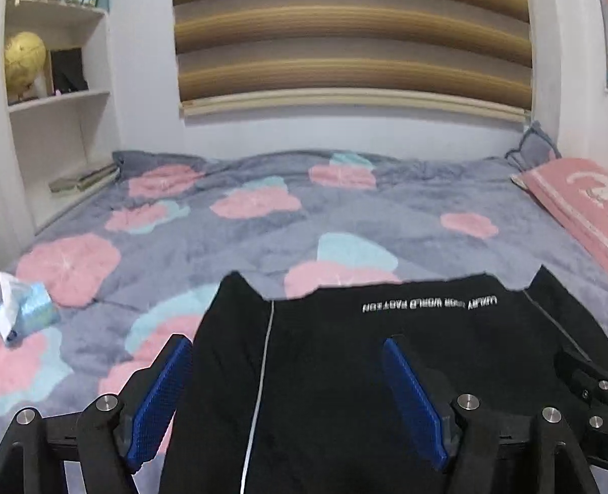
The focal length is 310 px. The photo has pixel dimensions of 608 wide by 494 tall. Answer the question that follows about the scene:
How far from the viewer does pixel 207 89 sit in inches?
35.40

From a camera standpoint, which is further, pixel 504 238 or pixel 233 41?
pixel 233 41

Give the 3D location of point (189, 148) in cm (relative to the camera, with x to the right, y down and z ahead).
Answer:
(-39.8, -34.5, 99.1)

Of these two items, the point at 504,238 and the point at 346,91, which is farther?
the point at 346,91

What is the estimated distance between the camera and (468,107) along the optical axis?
2.930ft

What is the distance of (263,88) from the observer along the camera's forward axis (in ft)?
2.974

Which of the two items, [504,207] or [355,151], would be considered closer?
[504,207]

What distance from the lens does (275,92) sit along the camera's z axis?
91.2cm

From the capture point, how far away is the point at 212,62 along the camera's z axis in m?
0.858

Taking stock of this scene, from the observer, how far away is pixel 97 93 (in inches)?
31.91

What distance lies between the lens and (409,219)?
661 millimetres

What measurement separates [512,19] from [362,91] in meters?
0.715

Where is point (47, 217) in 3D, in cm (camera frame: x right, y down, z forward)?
(-73.3, -8.2, 65.8)

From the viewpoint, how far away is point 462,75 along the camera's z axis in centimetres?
85.2

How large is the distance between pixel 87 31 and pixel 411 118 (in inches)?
49.70

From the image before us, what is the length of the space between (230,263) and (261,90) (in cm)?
63.3

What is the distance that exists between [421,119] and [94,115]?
3.879 ft

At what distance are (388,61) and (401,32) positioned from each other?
118mm

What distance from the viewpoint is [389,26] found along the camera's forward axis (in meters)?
0.792

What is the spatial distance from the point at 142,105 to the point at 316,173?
66.7cm

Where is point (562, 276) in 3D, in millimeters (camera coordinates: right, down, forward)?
(508, 60, 449)
